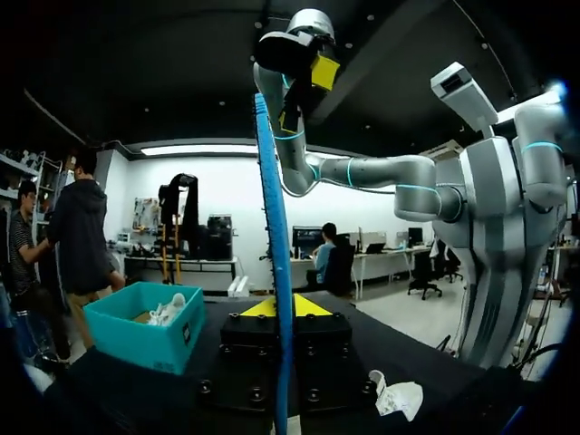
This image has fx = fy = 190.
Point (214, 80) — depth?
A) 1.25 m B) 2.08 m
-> B
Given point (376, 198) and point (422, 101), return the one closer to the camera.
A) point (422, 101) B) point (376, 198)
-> A
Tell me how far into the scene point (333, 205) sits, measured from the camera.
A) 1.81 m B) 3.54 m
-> B
